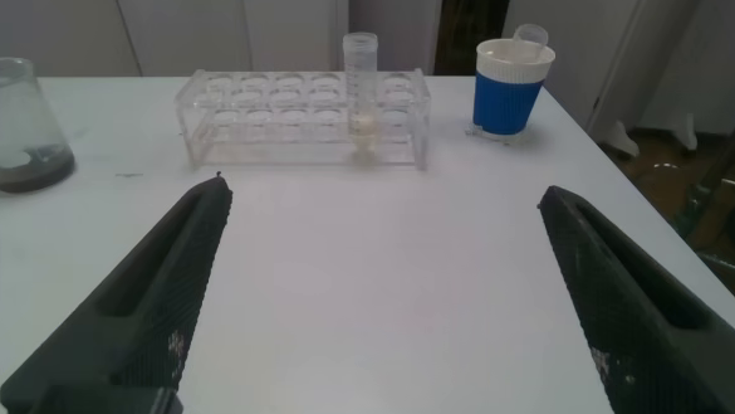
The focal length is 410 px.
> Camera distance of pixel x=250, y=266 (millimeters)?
308 mm
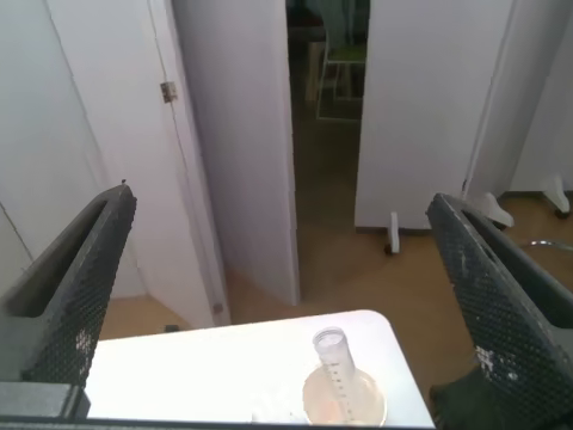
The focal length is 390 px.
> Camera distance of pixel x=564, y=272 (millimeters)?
1490 mm
